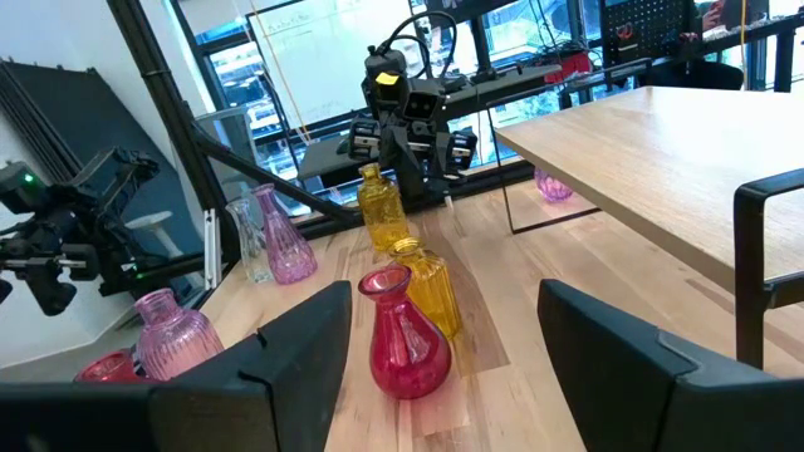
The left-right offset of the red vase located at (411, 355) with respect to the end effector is 0.4 inches to the left.
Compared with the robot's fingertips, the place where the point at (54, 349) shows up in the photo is lower.
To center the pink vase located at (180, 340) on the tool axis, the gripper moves 8.0 inches to the left and 6.0 inches down.
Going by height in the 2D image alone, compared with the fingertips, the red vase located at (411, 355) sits lower.
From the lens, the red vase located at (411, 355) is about 12.4 inches away.
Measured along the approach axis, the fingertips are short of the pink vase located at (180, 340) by 7.4 inches.
